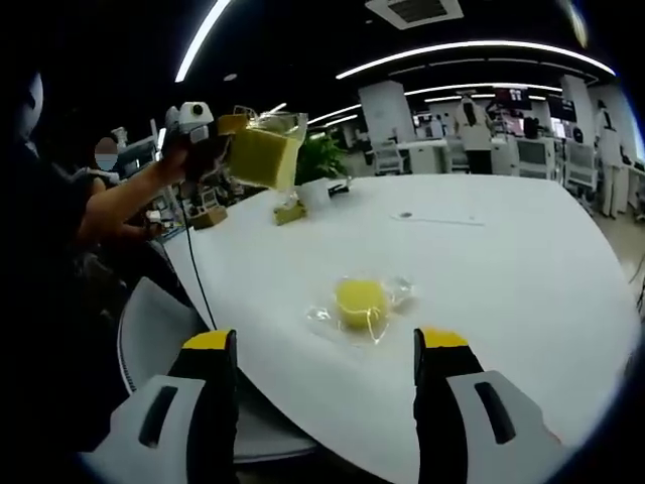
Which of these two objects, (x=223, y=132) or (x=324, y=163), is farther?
(x=324, y=163)

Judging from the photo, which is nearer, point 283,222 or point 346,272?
point 346,272

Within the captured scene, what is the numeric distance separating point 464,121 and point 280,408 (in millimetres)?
2900

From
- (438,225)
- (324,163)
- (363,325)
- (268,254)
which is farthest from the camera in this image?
(324,163)

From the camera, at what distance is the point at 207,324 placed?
391 mm

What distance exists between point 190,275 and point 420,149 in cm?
312.9

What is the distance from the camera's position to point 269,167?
241 mm

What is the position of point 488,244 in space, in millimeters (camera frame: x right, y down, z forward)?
(364, 13, 371)

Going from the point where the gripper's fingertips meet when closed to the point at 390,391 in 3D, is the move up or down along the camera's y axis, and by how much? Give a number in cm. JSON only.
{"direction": "down", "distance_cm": 12.4}

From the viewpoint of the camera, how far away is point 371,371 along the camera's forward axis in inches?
9.02

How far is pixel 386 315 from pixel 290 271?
0.897 ft

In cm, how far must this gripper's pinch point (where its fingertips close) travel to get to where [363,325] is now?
18.9

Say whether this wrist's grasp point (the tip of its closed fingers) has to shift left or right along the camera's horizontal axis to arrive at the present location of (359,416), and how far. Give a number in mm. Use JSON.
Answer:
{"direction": "right", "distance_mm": 28}

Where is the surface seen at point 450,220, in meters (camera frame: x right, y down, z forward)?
(0.354, -0.051, 0.521)

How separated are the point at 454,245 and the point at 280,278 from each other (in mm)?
410

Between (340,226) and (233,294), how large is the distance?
389 mm

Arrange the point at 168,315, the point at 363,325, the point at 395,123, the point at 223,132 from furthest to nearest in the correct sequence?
the point at 395,123
the point at 168,315
the point at 363,325
the point at 223,132

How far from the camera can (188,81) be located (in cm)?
212.6

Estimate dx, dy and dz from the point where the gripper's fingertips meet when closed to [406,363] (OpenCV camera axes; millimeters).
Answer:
(93, 103, 95)

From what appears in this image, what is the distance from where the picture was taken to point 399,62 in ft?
11.153

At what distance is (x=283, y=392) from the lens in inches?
8.87

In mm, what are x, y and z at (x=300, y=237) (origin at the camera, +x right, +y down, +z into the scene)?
(-77, -4, 695)

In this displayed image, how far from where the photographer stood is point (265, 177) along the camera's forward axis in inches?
9.75

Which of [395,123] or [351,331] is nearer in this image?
[351,331]

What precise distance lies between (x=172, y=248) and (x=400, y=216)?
1.316 meters

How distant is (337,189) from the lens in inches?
42.78

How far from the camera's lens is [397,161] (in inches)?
122.75
